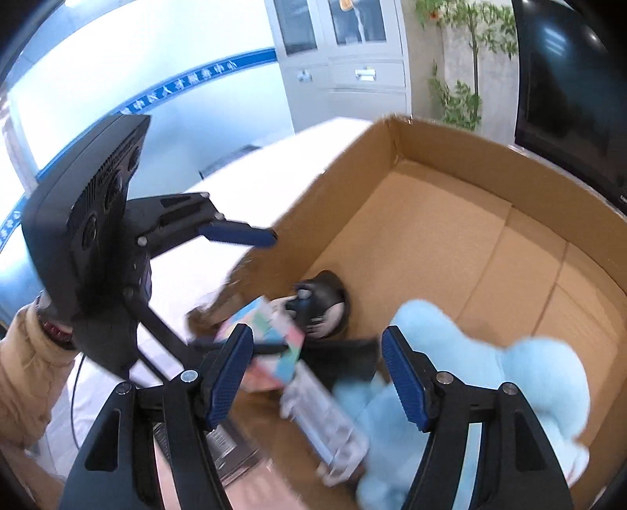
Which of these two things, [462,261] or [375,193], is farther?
[375,193]

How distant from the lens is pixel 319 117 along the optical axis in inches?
44.25

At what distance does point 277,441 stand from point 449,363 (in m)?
0.15

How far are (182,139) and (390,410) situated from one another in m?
1.45

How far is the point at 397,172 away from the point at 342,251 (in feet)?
0.47

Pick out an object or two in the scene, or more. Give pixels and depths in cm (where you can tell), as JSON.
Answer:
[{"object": "tan sleeve", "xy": [28, 369]}, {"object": "plush", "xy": [489, 376], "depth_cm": 10.3}, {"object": "clear plastic case", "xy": [325, 427]}, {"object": "cube", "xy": [277, 367], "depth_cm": 18.5}]

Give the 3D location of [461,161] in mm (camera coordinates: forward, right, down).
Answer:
(245, 188, -134)

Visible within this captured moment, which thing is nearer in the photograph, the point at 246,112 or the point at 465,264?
the point at 465,264

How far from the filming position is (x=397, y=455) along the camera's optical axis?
0.11 meters

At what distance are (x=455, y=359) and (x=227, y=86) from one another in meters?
1.49

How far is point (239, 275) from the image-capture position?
0.796ft

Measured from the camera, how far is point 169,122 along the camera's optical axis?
3.108ft

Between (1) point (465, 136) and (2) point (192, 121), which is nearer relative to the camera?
(1) point (465, 136)

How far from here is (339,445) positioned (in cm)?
13.8

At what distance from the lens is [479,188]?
0.815ft

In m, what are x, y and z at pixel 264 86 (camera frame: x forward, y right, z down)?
(1.117, -0.291, -1.057)

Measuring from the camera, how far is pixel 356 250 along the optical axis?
290mm

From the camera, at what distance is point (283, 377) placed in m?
0.19
